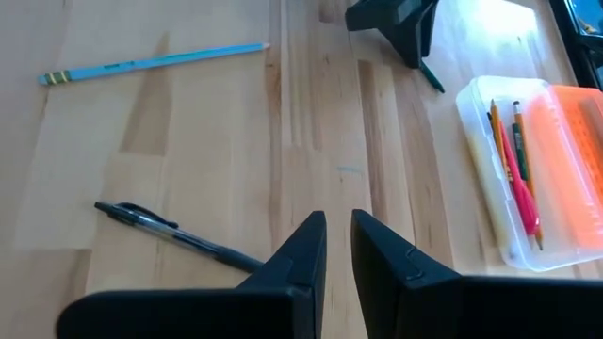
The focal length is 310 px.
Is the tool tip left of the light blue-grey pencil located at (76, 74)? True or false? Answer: False
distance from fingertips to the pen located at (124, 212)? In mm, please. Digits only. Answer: 167
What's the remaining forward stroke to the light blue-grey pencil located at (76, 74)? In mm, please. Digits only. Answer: 143
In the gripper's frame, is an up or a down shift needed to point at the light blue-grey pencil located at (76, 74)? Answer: up
